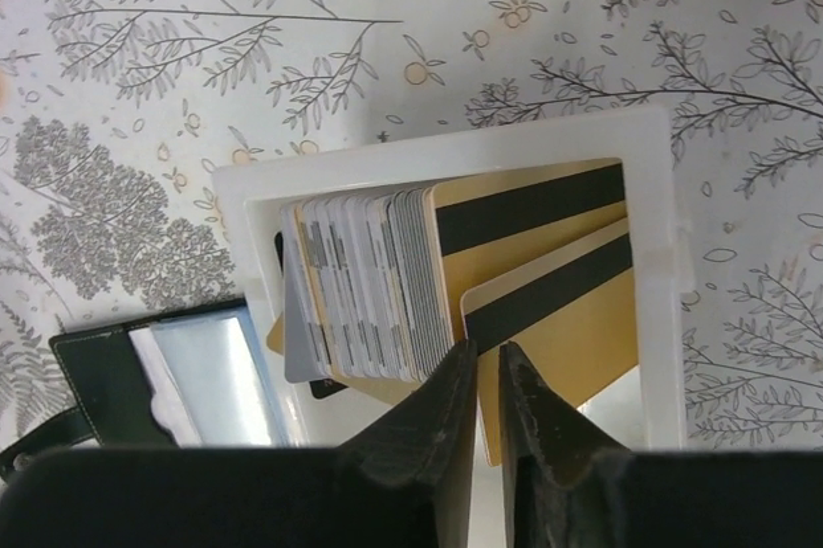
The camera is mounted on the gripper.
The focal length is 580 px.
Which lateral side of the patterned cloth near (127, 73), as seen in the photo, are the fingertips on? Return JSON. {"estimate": "right"}
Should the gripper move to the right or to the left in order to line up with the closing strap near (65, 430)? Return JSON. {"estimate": "left"}
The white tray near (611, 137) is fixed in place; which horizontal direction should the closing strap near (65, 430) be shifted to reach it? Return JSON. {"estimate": "right"}
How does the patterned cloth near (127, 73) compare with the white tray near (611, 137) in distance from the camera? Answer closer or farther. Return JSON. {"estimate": "farther"}
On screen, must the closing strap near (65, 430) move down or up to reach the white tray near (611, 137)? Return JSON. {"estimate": "up"}
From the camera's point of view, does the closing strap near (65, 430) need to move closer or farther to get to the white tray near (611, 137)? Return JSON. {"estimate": "closer"}
